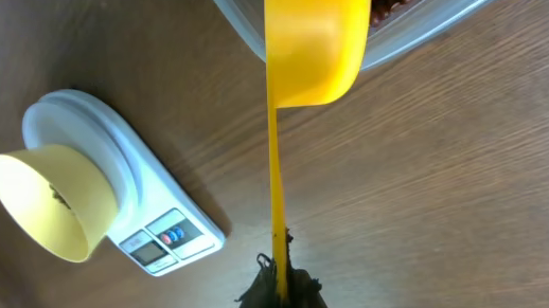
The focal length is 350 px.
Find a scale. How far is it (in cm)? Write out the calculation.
Position in the image: (162, 232)
Edges: (42, 97), (192, 262)
Size in pixels = sqrt((192 - 42)^2 + (262 - 97)^2) = 223 px
Actual size: about 21.7 cm
Distance = focal length * actual size / size in pixels = 350 * 21.7 / 223 = 34.1 cm
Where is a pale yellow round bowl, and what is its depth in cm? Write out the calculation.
Position in the image: (42, 166)
Edges: (13, 151), (101, 239)
Size in pixels = sqrt((101 - 13)^2 + (239 - 151)^2) = 124 px
Actual size: about 10.1 cm
Distance = focal length * actual size / size in pixels = 350 * 10.1 / 124 = 28.5 cm
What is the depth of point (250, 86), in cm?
25.4
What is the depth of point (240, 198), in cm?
31.5
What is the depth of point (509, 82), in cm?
18.4
